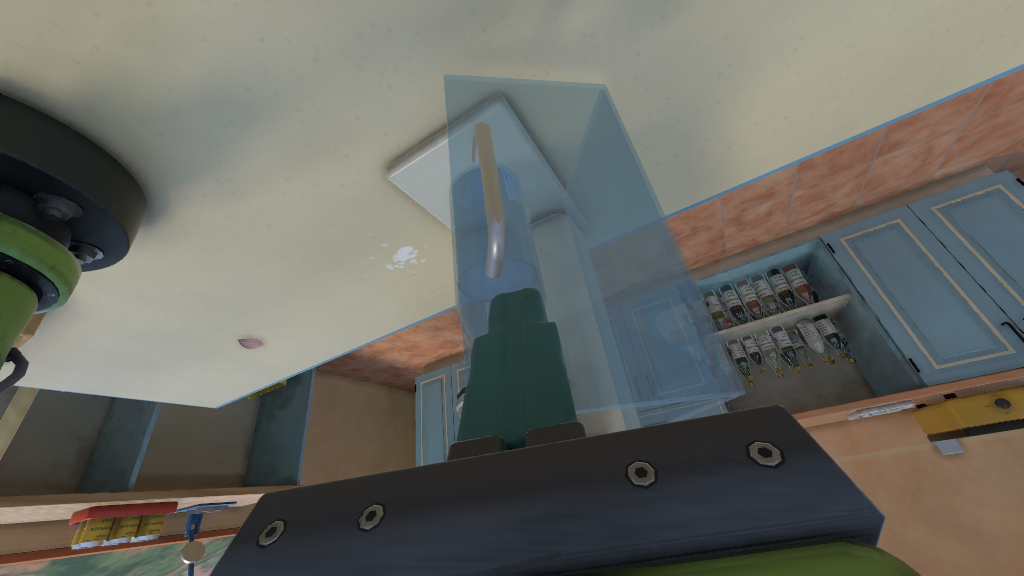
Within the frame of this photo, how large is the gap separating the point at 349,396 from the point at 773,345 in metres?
2.87

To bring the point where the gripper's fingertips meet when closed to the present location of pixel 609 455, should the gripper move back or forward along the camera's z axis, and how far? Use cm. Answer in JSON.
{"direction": "back", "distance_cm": 9.4}

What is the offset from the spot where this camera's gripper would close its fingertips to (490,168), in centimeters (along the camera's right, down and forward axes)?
(-1.4, -6.9, 2.0)

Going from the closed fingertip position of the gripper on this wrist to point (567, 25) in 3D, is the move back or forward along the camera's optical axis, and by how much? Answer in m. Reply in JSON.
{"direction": "forward", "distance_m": 0.111}

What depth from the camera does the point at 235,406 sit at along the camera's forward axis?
85.49 inches

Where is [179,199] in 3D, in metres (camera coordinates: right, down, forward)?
(-0.312, -0.083, 0.347)

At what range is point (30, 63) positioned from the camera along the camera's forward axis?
0.24m

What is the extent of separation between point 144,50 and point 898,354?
2.34 metres

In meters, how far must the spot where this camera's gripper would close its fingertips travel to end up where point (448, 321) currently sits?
2.23

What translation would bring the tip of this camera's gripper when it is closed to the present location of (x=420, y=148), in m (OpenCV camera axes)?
(-0.084, -0.136, 0.172)

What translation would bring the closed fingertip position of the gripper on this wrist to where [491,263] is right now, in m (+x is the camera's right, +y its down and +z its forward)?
(-0.013, -0.024, 0.015)

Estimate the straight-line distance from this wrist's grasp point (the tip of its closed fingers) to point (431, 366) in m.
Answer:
2.90

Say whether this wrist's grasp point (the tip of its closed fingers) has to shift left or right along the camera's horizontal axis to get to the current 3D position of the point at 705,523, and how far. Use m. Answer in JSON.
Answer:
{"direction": "right", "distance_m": 0.021}

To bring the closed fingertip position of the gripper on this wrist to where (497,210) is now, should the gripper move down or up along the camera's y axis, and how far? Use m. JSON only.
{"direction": "up", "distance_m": 0.047}

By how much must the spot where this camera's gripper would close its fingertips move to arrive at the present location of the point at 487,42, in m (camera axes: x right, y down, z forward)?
(-0.022, -0.190, 0.114)

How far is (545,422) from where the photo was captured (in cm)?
8.1

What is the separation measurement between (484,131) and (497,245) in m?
0.07

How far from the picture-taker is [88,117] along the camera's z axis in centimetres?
27.3

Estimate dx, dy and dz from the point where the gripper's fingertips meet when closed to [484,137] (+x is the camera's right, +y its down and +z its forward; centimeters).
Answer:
(-1.8, -8.8, 3.2)

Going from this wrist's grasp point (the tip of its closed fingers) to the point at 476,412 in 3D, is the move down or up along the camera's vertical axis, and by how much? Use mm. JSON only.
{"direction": "down", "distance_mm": 17}
